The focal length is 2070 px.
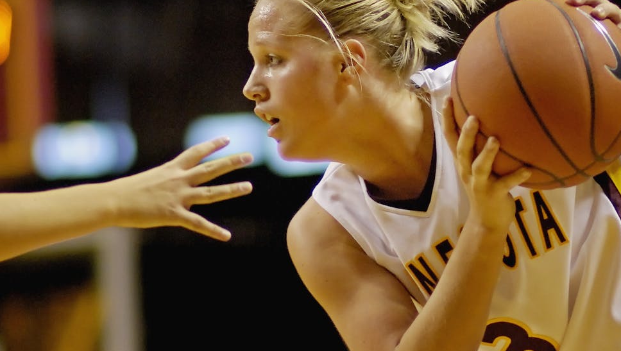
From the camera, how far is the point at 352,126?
4.87 metres

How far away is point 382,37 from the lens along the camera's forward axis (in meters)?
4.98

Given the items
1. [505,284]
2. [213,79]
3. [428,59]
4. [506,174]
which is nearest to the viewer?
[506,174]

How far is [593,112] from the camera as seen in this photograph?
4022mm

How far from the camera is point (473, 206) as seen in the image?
4.01 meters

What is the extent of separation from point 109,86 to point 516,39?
1411 cm

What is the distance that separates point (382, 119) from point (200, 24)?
12577 millimetres

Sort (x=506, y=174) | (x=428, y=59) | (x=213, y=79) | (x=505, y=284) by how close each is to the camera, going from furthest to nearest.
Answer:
1. (x=213, y=79)
2. (x=428, y=59)
3. (x=505, y=284)
4. (x=506, y=174)

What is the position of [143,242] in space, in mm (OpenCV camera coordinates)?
(-1538, 620, 19073)

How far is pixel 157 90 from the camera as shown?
58.5ft

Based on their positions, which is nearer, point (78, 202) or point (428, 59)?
point (78, 202)

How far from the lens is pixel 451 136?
411cm

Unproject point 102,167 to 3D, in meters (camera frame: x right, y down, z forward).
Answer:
(-1.77, -0.07, 17.68)

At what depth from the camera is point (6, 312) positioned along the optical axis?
19.4 meters

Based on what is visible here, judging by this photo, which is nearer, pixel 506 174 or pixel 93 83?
pixel 506 174

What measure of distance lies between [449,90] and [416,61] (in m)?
0.21

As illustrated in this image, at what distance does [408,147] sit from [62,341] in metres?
13.9

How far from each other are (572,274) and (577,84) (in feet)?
2.85

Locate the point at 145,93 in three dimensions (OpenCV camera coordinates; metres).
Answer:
(-1.43, -0.71, 17.88)

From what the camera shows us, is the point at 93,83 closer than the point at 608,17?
No

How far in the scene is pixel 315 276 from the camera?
15.8ft

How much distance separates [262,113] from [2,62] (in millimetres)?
9412

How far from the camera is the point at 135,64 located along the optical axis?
17836 millimetres
